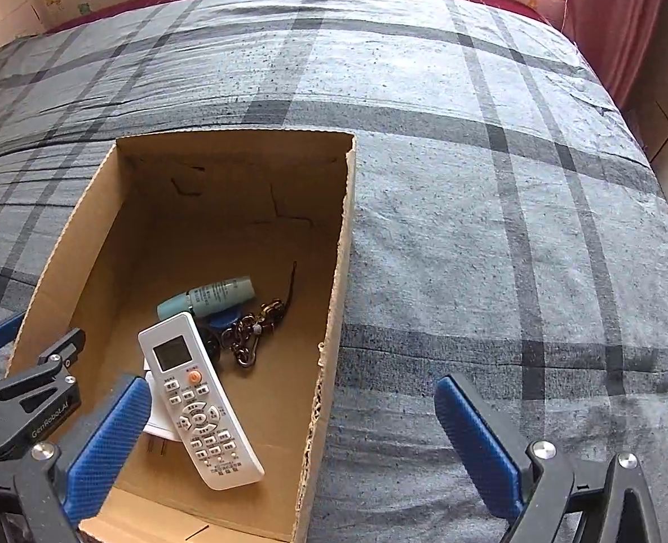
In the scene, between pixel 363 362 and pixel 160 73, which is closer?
pixel 363 362

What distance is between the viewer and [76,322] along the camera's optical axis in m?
0.223

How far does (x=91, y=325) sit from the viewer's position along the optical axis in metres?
0.246

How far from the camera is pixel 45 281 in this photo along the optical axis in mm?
188

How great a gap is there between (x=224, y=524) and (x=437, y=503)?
166mm

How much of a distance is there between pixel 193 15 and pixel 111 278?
683mm

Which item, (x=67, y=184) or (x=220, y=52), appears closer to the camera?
(x=67, y=184)

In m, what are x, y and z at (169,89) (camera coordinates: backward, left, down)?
(-0.465, 0.261, -0.301)

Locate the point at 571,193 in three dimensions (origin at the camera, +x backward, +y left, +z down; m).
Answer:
(-0.365, -0.312, -0.100)

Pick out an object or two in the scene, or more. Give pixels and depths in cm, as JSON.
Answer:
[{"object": "teal bottle", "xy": [211, 299], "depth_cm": 27.3}, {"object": "keychain", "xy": [259, 328], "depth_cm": 27.2}, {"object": "white remote", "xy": [197, 401], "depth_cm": 21.4}, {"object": "open cardboard box", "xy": [341, 246], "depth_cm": 19.2}]

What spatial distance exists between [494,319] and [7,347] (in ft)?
1.699

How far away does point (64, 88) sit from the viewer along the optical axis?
504 millimetres

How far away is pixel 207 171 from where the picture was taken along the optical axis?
28.3 centimetres

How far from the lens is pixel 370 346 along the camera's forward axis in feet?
0.909

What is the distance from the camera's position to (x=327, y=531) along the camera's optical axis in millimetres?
206

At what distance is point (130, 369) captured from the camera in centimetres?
26.3

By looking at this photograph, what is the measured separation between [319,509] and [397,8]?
0.831m

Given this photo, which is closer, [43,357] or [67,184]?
[43,357]
